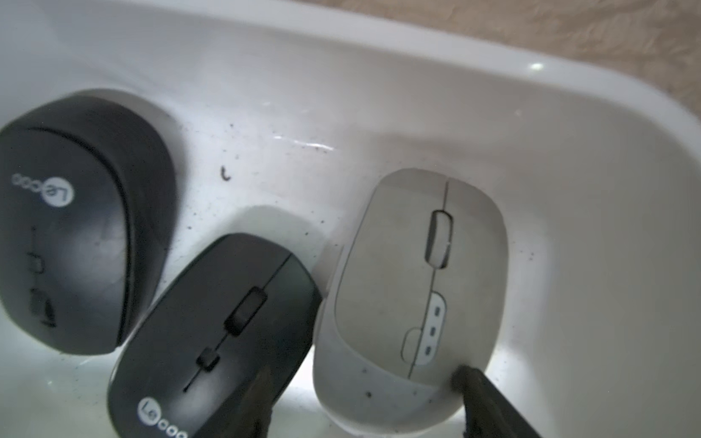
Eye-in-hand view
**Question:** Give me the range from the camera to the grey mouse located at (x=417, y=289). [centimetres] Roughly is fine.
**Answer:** About 9 cm from the camera.

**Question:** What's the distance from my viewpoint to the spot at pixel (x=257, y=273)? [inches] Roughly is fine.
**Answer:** I'd estimate 4 in.

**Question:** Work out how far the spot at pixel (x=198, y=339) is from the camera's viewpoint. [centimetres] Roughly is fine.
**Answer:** Its depth is about 11 cm.

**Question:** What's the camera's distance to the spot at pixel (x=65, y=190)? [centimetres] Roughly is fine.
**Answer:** Roughly 10 cm.

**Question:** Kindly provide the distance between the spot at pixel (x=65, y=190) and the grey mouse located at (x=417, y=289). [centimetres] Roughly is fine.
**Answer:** About 12 cm.

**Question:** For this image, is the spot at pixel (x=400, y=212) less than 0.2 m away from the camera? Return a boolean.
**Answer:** True

